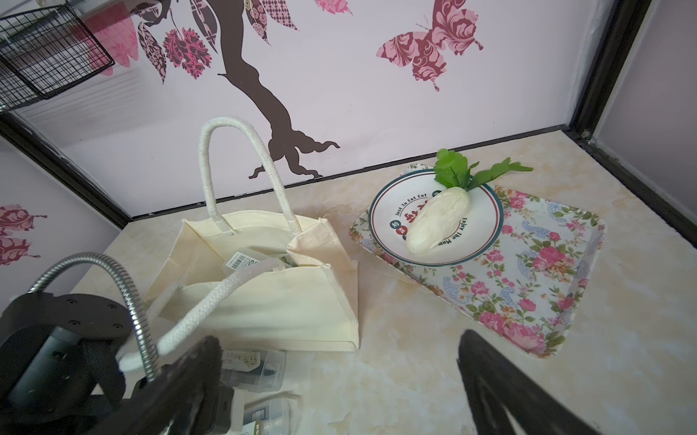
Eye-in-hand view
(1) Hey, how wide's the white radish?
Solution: Approximately 2.1 inches
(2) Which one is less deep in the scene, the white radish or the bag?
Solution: The bag
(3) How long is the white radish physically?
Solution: Approximately 4.9 inches
